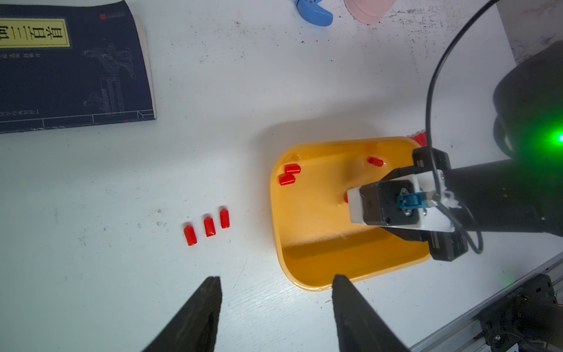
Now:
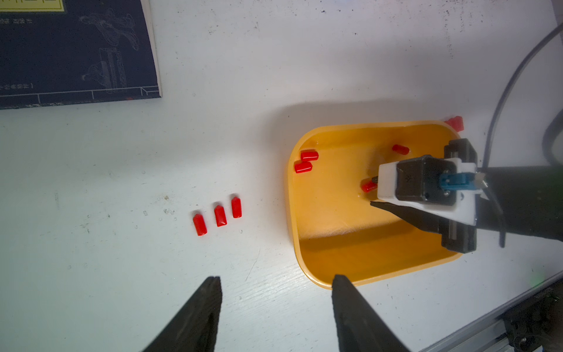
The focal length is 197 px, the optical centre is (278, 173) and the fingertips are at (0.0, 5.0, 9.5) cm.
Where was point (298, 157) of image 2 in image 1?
[282, 171]
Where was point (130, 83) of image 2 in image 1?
[127, 107]
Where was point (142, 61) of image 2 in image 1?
[138, 88]
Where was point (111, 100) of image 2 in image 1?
[109, 122]
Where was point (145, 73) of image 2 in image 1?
[141, 99]
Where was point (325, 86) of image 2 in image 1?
[305, 107]
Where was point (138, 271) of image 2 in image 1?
[131, 280]
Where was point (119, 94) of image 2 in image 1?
[117, 117]
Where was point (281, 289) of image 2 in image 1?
[267, 295]
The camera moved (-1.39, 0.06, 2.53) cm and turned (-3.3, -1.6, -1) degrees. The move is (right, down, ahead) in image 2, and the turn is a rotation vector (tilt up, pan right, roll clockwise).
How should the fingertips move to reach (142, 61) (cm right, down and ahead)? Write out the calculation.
Match in image 1: (138, 88)
Lens distortion: small, but non-square pixels can throw off triangulation
Estimated depth ≈ 22.7 cm
Right of the camera ≈ -15.7 cm
Down from the camera ≈ -12.1 cm
Offset = (right, down, depth) − fingertips = (-15.7, -12.1, 22.7) − (0.0, 5.0, 9.5) = (-15.7, -17.1, 13.2) cm
Would closing now pinch that exact spot? no
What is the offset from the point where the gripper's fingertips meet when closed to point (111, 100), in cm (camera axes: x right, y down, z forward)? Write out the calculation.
Match in image 1: (109, 122)
Lens distortion: small
With the camera's turn undone = (109, 122) rotated by (3.3, 1.6, 1) degrees = (117, 108)
Parallax in y = 108 − 100 = 8 px, too small to triangulate
Estimated depth ≈ 22.3 cm
Right of the camera ≈ -19.0 cm
Down from the camera ≈ -7.8 cm
Offset = (right, down, depth) − fingertips = (-19.0, -7.8, 22.3) − (0.0, 5.0, 9.5) = (-19.0, -12.8, 12.8) cm
Would closing now pinch that exact spot? no
